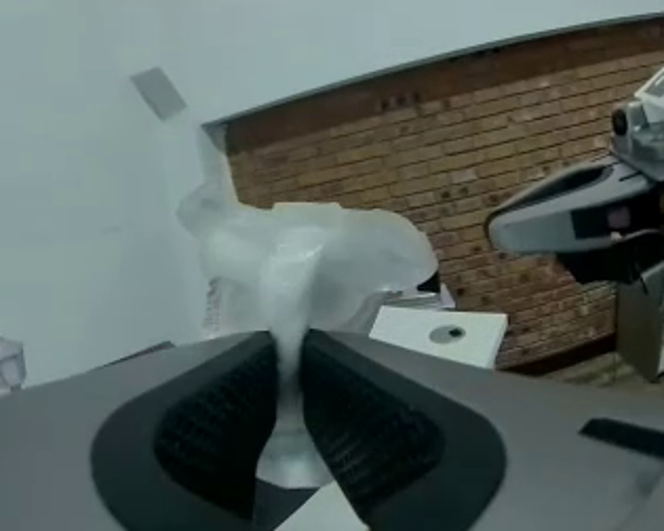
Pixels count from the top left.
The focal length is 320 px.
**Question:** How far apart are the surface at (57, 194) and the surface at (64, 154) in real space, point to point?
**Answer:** 13.9 centimetres

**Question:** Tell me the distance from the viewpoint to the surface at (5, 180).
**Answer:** 57.1 centimetres

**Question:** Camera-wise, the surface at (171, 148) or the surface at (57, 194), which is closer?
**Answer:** the surface at (57, 194)

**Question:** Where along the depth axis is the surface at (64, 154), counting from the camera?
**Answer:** 75.7 centimetres

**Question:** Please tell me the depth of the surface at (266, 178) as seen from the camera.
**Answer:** 150.6 centimetres

